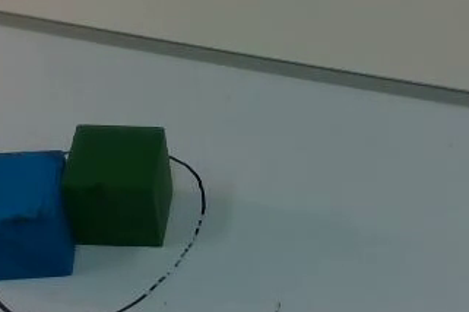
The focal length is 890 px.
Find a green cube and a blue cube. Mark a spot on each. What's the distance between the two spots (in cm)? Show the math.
Green cube: pixel (116, 177), depth ≈ 46.7 cm
Blue cube: pixel (15, 225), depth ≈ 45.4 cm
Difference across the image ≈ 5.5 cm
Depth difference = 46.7 - 45.4 = 1.3 cm
Distance = sqrt(difference across the image^2 + depth difference^2) = sqrt(5.5^2 + 1.3^2) = 5.7 cm
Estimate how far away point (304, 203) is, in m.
0.52
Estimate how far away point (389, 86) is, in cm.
59.2
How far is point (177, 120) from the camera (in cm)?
57.7
